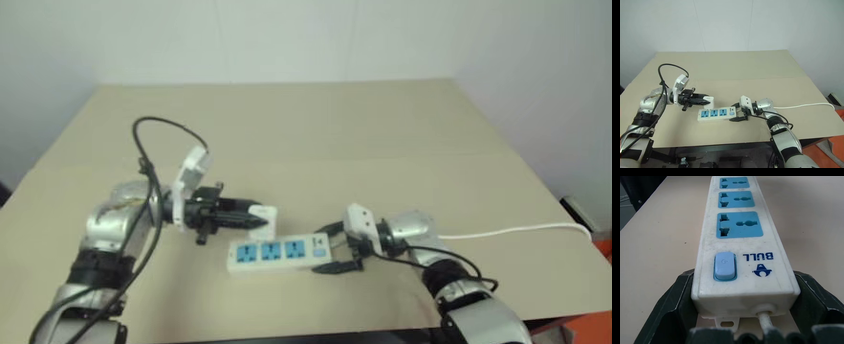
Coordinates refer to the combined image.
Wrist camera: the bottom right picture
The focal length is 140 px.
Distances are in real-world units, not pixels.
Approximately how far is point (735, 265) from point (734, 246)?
0.050 feet

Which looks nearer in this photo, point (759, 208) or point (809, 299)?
point (809, 299)

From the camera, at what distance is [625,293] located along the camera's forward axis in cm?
10.5

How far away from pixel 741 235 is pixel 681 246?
0.07m

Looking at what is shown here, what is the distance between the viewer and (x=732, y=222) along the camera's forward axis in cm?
10.2

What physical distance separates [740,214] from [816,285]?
7.2cm

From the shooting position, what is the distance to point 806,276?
75mm

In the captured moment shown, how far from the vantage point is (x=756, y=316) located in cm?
7.9

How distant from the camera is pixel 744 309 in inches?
2.89

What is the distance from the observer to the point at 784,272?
7.2cm

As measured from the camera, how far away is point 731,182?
5.81 inches

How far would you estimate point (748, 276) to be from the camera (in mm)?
71

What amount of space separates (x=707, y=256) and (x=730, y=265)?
1.7cm

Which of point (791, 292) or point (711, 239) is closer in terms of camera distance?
point (791, 292)

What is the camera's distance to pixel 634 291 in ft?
0.35

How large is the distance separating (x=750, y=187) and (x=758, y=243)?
81 mm

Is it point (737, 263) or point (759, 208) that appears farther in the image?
point (759, 208)

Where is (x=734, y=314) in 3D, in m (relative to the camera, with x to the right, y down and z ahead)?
(0.002, 0.031, 0.078)

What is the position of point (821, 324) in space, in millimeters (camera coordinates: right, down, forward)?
(41, 29, 61)

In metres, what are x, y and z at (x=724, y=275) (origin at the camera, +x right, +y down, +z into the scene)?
(-0.003, 0.008, 0.069)
